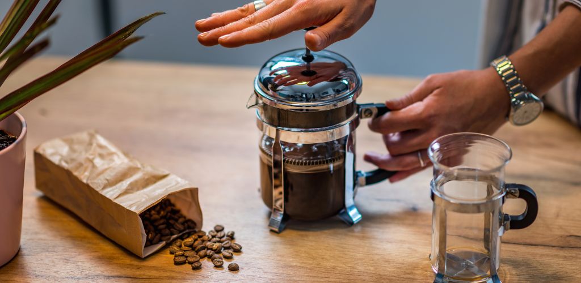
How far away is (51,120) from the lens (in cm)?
133

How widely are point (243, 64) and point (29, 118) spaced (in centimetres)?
143

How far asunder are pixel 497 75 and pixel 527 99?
66 millimetres

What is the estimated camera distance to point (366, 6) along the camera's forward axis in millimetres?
916

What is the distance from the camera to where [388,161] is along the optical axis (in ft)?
3.35

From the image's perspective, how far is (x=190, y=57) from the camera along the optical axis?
2.69 m

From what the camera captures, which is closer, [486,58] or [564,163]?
[564,163]

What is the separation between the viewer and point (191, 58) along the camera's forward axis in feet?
8.84

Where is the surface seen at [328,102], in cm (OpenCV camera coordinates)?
(5, -5, 83)

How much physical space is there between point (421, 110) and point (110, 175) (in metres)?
0.52

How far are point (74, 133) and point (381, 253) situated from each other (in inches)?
29.2

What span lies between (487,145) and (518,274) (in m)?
0.19

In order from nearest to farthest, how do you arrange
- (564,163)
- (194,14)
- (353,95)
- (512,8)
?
(353,95), (564,163), (512,8), (194,14)

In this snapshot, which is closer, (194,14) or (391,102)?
(391,102)

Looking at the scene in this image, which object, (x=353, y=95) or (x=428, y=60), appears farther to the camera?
(x=428, y=60)

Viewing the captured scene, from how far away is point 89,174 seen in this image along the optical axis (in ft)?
3.10

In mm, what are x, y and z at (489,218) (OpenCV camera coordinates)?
(265, 102, 784)

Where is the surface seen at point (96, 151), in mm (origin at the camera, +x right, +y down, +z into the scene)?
(-334, 17, 1012)

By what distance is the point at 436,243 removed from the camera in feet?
2.68

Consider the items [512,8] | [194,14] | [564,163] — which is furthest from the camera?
[194,14]

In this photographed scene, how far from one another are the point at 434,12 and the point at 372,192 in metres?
1.63

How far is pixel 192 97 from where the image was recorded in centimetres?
145

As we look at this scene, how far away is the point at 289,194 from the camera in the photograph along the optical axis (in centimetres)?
92
